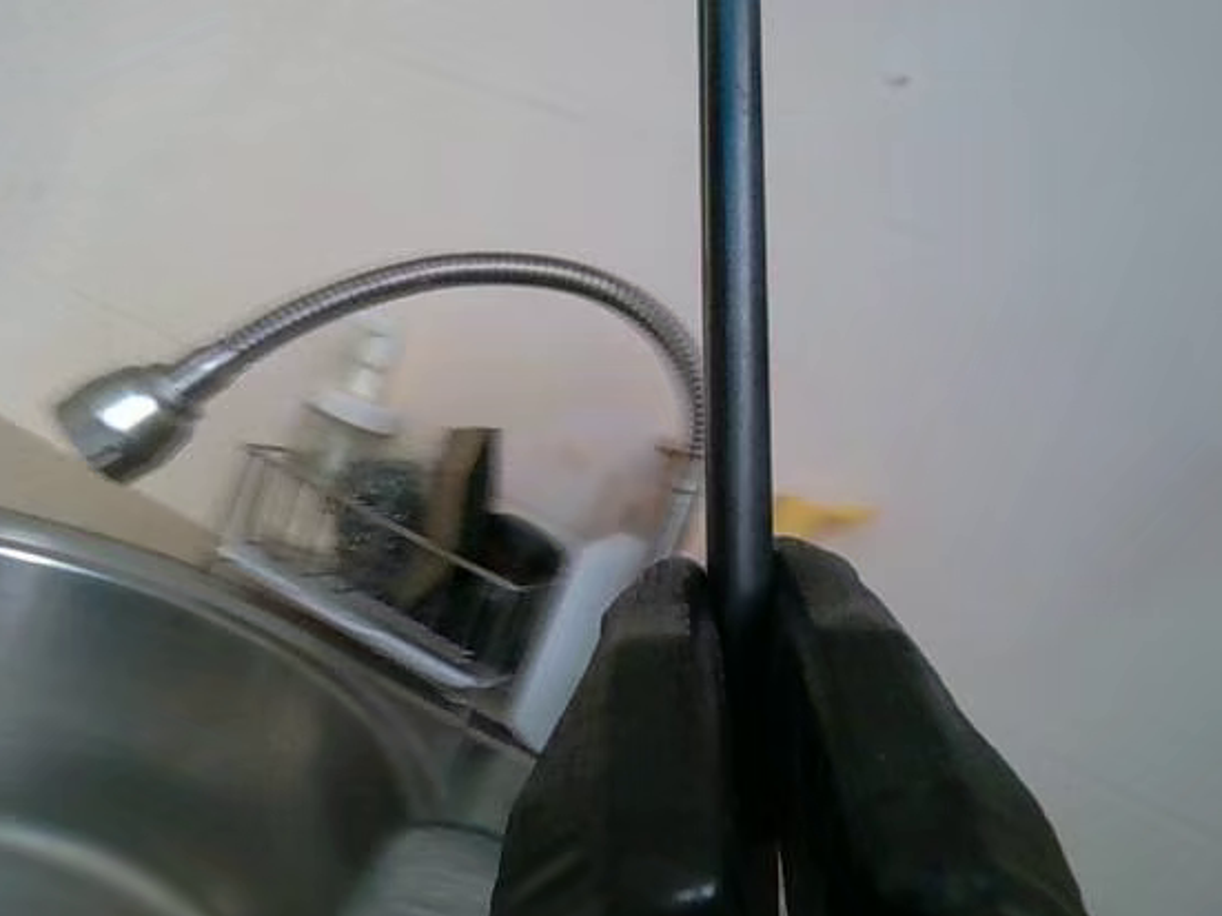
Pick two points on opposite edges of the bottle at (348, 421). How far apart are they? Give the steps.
Physical span ≈ 9.9 cm
Edge pixels: (316, 478), (396, 342)
Span in the image = √((396 - 316)² + (478 - 342)²) = 158 px
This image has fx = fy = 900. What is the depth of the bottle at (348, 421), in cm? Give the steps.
Distance = focal length · physical span / span in the image = 900 · 9.9 / 158 = 56.4 cm
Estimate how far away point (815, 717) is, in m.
0.068
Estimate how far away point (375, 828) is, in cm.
43.0
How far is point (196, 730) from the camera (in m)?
0.505
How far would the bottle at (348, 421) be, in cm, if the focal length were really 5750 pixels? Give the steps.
Distance = focal length · physical span / span in the image = 5750 · 9.9 / 158 = 360.3 cm
